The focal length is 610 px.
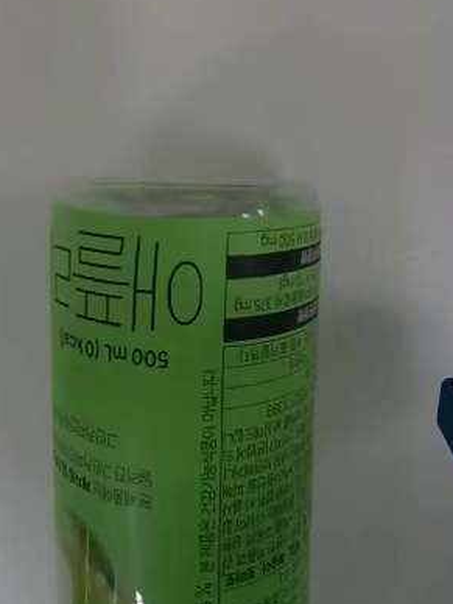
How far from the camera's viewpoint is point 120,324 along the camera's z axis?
12.1 centimetres

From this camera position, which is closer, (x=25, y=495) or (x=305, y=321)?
(x=305, y=321)

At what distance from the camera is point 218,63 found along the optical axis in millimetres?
168

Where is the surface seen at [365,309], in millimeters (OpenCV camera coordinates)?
(39, 2, 174)

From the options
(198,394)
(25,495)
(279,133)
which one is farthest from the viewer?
(25,495)

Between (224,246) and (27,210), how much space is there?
89 mm

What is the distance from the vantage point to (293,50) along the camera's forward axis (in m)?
0.17

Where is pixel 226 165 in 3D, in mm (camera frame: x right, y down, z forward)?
(0, -39, 171)

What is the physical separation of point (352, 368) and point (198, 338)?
0.235 ft

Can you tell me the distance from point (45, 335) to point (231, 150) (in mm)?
79

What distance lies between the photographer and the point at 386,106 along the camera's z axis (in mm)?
165

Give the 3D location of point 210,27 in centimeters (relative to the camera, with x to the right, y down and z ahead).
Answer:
(-0.4, -7.9, 16.7)

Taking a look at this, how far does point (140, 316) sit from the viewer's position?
4.70 inches

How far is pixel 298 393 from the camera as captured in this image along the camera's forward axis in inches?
5.32

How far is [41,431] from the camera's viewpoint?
7.61 inches

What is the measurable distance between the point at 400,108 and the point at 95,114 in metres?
0.09

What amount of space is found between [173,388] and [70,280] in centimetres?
3.1

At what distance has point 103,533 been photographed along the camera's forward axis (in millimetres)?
132

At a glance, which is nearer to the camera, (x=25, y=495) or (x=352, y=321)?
(x=352, y=321)

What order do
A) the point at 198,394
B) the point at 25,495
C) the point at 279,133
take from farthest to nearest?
the point at 25,495
the point at 279,133
the point at 198,394

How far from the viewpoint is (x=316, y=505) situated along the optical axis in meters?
0.18

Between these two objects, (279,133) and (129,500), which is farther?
(279,133)
